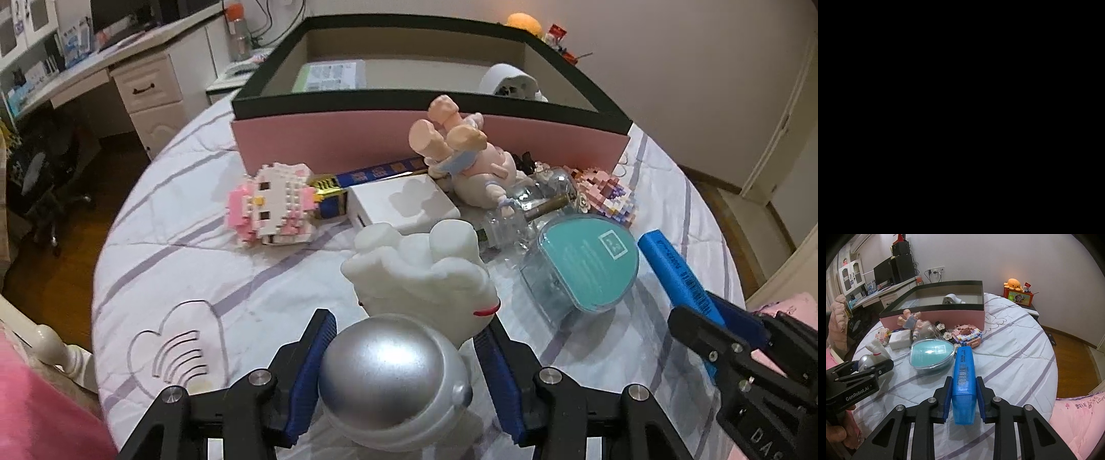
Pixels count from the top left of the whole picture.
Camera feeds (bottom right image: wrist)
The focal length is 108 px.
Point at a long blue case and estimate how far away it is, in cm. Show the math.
Position in the image: (964, 373)
Endpoints: (952, 385), (976, 385)
Size in the image = 976 - 952 = 24 px
Actual size ≈ 2.3 cm
Distance from the camera = focal length × actual size / size in the image = 108 × 2.3 / 24 = 10.3 cm
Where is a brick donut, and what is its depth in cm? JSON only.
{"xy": [967, 335], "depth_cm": 19.2}
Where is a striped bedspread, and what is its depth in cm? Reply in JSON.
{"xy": [1009, 355], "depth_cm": 17.2}
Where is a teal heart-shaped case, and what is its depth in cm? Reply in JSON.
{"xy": [932, 354], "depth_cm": 15.1}
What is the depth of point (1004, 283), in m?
0.930
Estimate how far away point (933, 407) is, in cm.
6.9
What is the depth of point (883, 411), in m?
0.115
